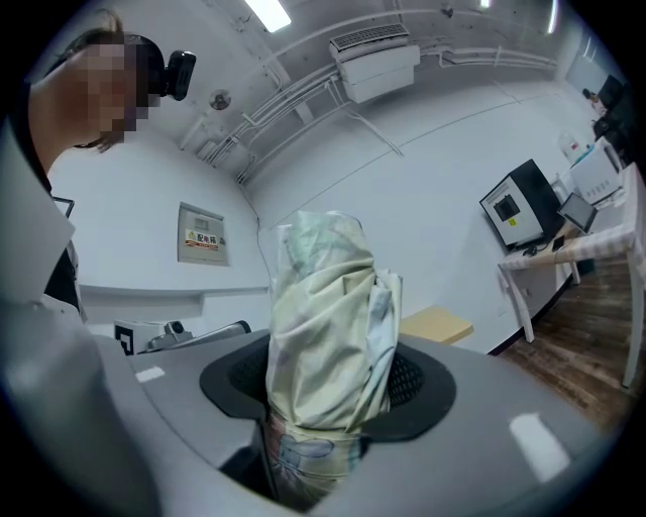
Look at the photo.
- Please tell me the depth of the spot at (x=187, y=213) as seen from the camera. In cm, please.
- about 102.4 centimetres
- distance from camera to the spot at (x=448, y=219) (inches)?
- about 40.6 inches
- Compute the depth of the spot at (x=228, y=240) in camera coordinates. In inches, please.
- about 51.0 inches
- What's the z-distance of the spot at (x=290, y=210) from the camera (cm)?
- about 165.5 centimetres
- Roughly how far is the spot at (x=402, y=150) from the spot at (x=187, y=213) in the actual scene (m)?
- about 2.085 metres
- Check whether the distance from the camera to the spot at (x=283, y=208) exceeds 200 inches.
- no
